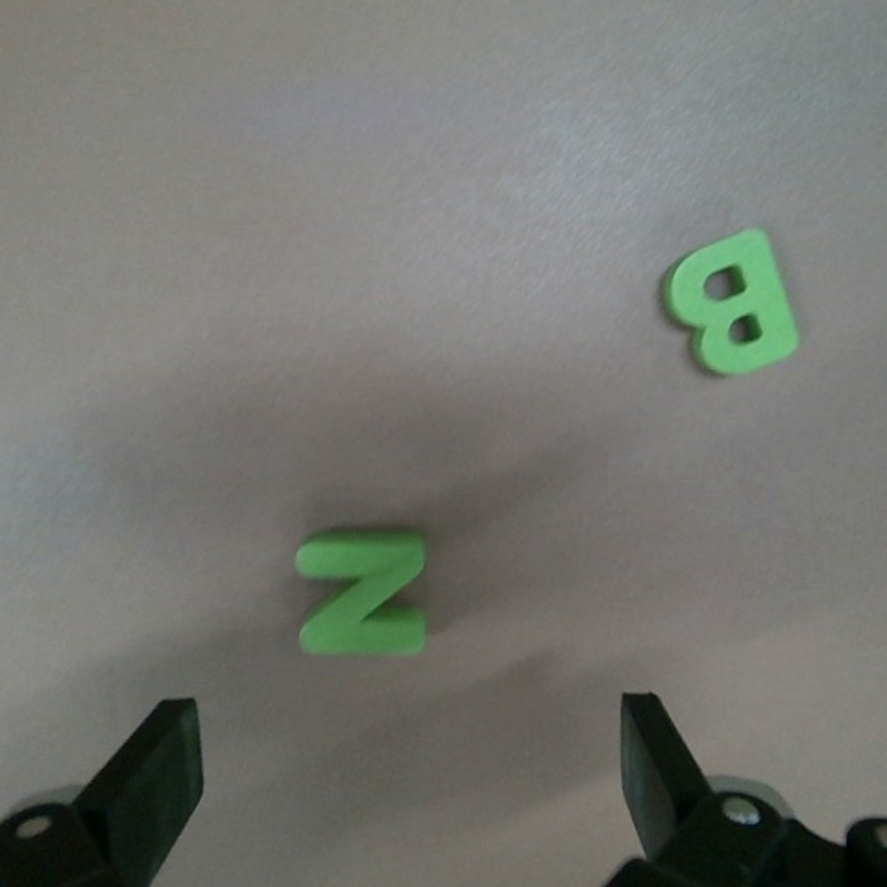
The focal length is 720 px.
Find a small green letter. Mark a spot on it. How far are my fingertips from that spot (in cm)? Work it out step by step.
Where the fingertips would meet: at (411, 706), depth ≈ 16.4 cm
Small green letter: at (756, 309), depth ≈ 16.5 cm
Ahead = object depth - fingertip depth = 16.5 - 16.4 = 0.1 cm
Right of the fingertips ≈ 8.0 cm
Down from the fingertips ≈ -9.2 cm
Distance = sqrt(ahead^2 + right^2 + down^2) = sqrt(0.1^2 + 8.0^2 + (-9.2)^2) = 12.2 cm
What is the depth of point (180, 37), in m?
0.162
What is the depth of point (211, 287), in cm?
17.2
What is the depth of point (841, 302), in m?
0.172
